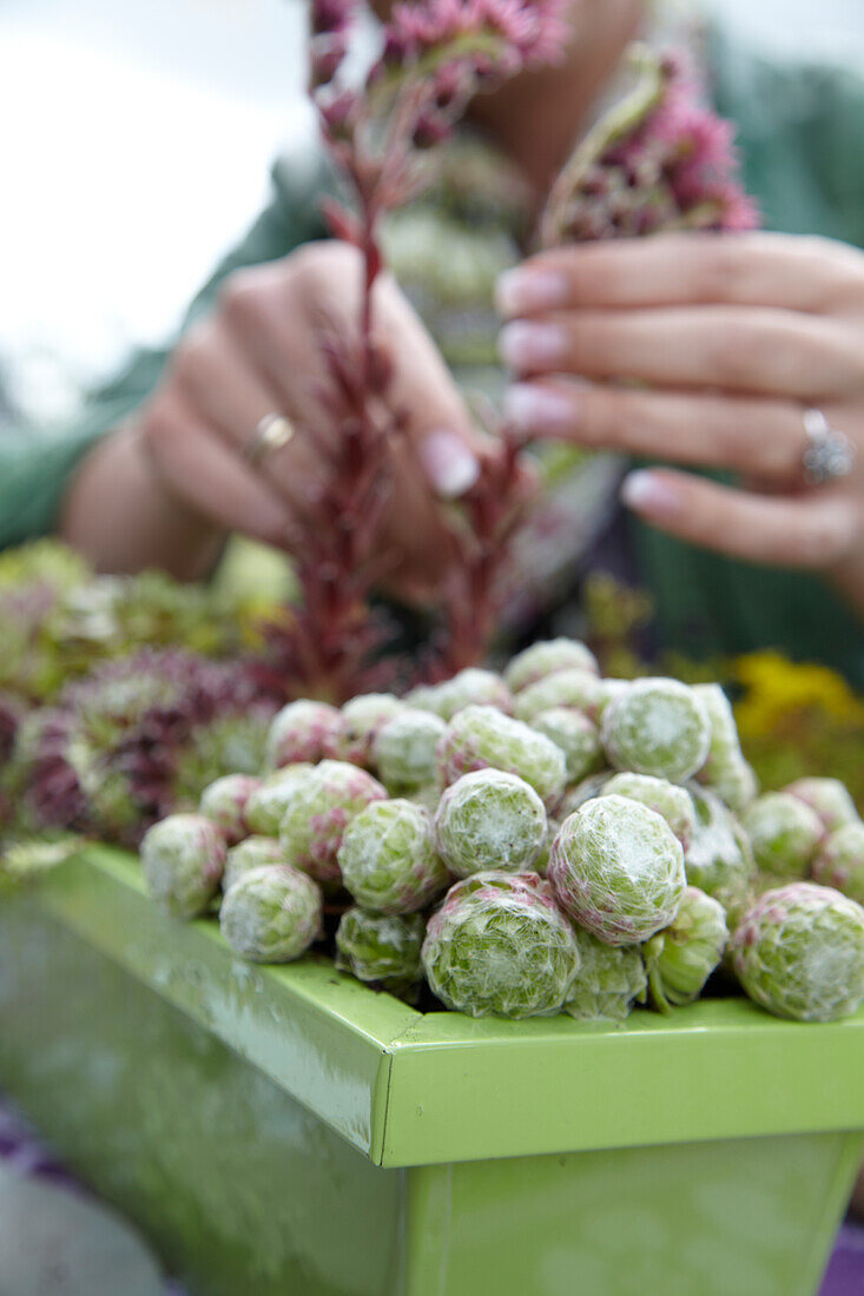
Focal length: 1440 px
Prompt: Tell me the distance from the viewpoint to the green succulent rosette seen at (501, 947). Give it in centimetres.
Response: The camera is 25.0 centimetres from the green succulent rosette seen at (501, 947).

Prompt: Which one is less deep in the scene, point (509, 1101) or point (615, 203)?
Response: Point (509, 1101) sits closer.

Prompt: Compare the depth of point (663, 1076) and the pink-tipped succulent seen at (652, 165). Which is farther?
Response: the pink-tipped succulent seen at (652, 165)

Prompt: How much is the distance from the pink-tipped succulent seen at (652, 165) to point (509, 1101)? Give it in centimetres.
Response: About 24.5 centimetres.

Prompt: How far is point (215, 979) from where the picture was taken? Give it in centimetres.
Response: Depth: 28.4 centimetres.

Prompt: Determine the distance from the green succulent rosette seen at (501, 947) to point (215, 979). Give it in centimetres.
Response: Just about 6.6 centimetres.

